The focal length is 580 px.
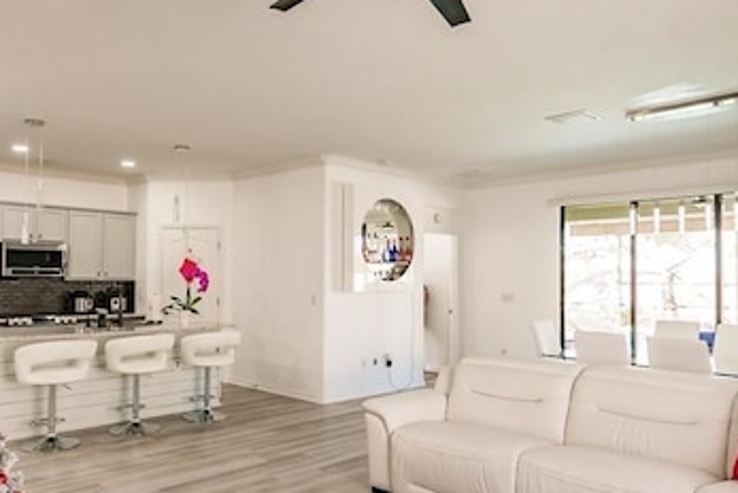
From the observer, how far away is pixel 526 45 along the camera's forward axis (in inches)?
135

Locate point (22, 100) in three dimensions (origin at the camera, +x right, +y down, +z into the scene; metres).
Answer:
(-2.60, -1.08, 4.26)

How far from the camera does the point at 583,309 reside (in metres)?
7.36

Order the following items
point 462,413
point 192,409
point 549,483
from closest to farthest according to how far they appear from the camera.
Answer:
1. point 549,483
2. point 462,413
3. point 192,409

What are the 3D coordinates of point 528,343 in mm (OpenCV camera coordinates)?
(2057, 1275, 7653)

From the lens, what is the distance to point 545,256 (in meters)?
7.62

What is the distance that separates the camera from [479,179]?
7977mm

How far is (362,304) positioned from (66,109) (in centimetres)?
374

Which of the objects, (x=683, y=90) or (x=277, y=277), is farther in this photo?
(x=277, y=277)

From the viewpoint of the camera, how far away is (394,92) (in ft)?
14.0

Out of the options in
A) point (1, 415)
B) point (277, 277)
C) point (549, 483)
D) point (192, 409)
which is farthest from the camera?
point (277, 277)

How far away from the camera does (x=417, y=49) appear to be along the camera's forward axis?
348 cm

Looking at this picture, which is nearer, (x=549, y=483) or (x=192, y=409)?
(x=549, y=483)

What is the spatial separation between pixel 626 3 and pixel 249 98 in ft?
8.42

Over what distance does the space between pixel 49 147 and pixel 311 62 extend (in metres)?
3.66

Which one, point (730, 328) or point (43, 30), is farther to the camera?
point (730, 328)

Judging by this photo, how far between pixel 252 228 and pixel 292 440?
3.23m

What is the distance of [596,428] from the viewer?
3.22 metres

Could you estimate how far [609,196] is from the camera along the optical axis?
7.10 m

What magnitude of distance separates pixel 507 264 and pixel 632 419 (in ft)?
16.2

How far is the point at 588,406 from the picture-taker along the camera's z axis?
3.31 m

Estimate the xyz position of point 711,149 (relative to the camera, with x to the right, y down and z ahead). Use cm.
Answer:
(346, -97, 617)

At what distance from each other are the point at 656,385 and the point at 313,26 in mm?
2637
